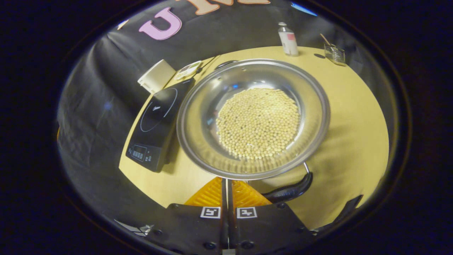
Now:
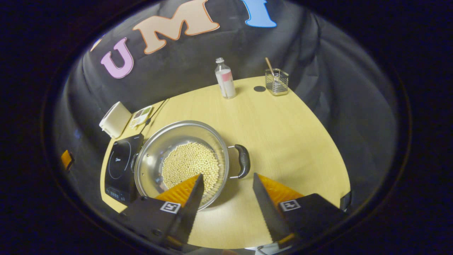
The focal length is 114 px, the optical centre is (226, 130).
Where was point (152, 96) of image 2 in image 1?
[201, 53]
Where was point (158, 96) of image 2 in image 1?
[207, 53]
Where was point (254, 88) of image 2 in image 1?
[315, 54]
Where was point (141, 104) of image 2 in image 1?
[187, 62]
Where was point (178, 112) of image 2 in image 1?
hidden
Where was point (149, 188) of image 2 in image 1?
[195, 135]
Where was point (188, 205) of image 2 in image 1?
on the gripper
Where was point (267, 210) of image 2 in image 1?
on the gripper
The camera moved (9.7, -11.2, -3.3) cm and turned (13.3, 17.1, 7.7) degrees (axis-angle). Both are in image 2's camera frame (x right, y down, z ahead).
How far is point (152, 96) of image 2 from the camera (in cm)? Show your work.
In image 1: (201, 53)
Lens distortion: too large to triangulate
Depth by eye: about 55.9 cm
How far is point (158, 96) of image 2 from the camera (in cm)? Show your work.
In image 1: (207, 53)
Lens distortion: too large to triangulate
Depth by eye: about 57.5 cm
